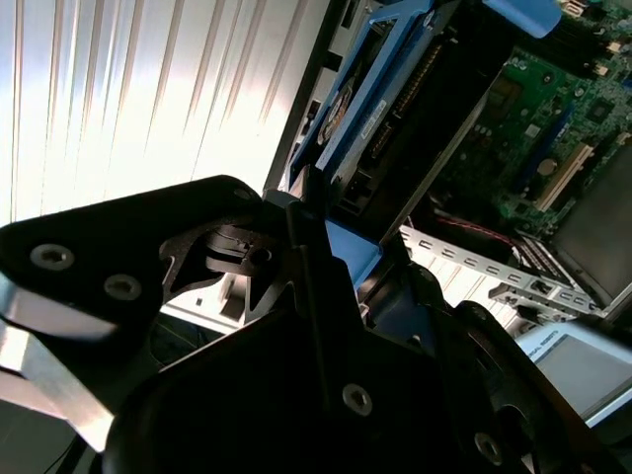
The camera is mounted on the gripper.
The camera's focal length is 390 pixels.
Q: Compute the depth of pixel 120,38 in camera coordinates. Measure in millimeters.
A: About 421 mm from the camera.
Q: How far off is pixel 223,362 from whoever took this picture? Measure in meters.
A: The depth is 0.069 m.
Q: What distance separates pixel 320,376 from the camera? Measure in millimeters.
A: Roughly 69 mm.
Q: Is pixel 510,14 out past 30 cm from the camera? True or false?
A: false
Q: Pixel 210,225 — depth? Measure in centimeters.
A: 9.5 cm from the camera.
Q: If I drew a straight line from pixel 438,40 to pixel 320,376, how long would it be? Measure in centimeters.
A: Roughly 10.6 cm in a straight line.
